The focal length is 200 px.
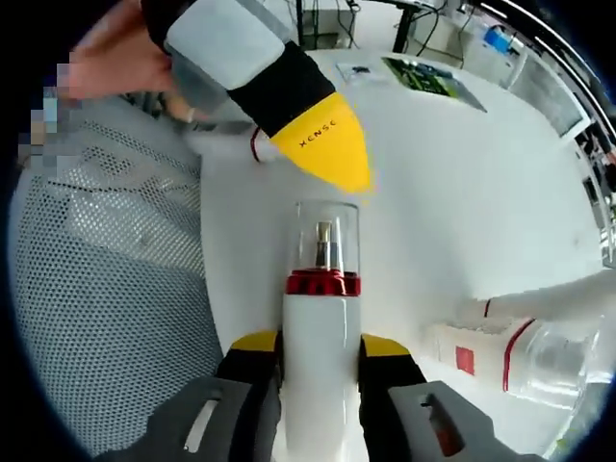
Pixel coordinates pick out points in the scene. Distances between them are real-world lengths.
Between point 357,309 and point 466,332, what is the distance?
6.1 cm

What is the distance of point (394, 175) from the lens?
0.498 ft

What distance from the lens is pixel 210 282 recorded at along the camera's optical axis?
0.128 metres

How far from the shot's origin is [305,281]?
0.325 feet

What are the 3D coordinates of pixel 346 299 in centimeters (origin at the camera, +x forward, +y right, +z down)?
(9.6, 1.2, 2.9)

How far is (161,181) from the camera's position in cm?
12.6

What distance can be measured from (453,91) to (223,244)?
37.1cm

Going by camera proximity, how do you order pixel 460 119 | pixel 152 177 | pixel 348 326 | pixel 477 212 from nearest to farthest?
pixel 348 326, pixel 152 177, pixel 477 212, pixel 460 119

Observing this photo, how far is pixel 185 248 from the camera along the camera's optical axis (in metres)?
0.131

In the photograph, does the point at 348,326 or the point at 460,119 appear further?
the point at 460,119

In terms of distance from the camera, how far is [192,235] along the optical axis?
136mm

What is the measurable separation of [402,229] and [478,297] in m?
0.091

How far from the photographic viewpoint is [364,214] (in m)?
0.142

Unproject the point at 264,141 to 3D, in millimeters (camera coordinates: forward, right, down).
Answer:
(131, -41, -73)

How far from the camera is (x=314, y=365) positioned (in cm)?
8.2

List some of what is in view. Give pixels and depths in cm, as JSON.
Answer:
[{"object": "pump bottle", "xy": [320, 337], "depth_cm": 8.8}]

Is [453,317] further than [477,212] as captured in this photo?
No

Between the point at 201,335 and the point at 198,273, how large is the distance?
46 millimetres
